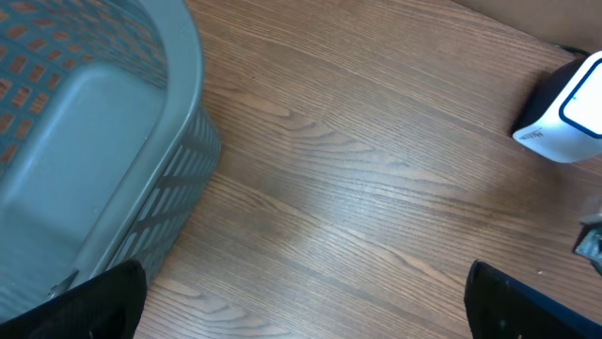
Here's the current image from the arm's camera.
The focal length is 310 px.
- the grey basket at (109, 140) L/R of the gripper: left
- axial distance tip to the grey basket: 335 millimeters
